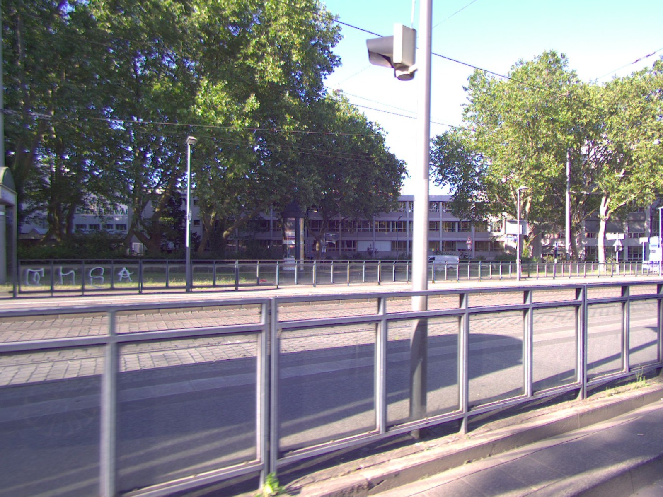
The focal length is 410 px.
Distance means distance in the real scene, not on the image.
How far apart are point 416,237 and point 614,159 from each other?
56.1 metres

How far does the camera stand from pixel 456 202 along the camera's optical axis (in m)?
43.7

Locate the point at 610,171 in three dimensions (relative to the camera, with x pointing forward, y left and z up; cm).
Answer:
(3873, -2734, 724)

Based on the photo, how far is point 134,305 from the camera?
9.80 meters

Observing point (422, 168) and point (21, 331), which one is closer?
point (422, 168)

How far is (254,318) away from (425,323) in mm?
3694

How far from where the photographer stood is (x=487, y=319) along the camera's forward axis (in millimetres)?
8897

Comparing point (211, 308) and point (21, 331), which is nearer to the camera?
point (21, 331)

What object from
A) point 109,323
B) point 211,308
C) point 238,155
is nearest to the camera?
point 109,323

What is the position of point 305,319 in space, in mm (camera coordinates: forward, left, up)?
(9059, 570, -1504)

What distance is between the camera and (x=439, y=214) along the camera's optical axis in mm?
66431

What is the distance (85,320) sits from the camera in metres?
8.80

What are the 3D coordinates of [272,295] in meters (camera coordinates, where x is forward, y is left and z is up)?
(11.41, 1.62, -1.26)

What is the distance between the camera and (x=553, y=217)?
190 ft

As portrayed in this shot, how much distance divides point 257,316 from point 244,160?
15.5m

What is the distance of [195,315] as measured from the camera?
9620mm

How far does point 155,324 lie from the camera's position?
27.8 ft

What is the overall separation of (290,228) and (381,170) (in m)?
8.69

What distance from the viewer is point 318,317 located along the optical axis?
30.1 feet

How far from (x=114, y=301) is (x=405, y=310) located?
689 cm

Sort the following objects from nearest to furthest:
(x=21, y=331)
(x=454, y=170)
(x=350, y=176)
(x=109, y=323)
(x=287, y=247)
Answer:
(x=21, y=331)
(x=109, y=323)
(x=287, y=247)
(x=350, y=176)
(x=454, y=170)

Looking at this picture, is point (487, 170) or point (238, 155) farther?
point (487, 170)

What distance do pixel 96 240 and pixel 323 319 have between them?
24023 mm
